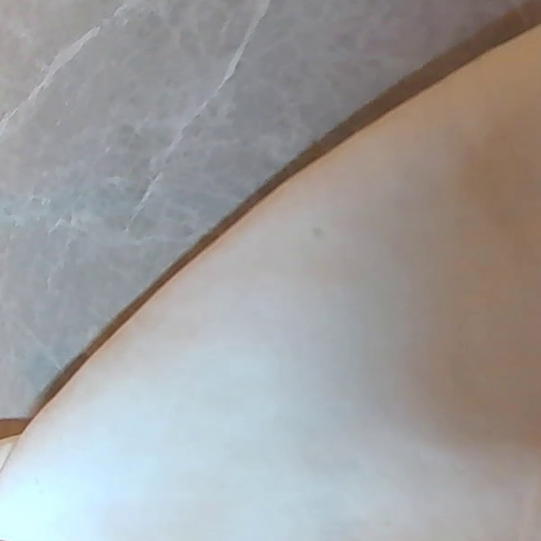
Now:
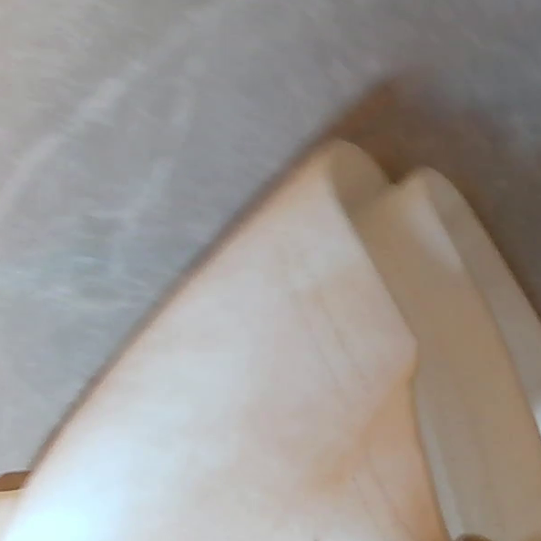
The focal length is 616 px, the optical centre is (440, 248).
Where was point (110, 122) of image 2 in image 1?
[164, 11]
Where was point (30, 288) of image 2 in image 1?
[46, 216]
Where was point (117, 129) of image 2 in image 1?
[173, 19]
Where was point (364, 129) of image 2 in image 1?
[527, 23]
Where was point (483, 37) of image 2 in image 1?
out of view
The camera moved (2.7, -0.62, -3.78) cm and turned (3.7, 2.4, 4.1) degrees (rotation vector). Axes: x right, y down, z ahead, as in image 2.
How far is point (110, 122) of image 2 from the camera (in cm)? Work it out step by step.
In image 1: (164, 11)
Lens distortion: too large to triangulate
Depth: about 17.9 cm
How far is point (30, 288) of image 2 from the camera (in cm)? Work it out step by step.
In image 1: (46, 216)
Lens distortion: too large to triangulate
Depth: about 20.0 cm
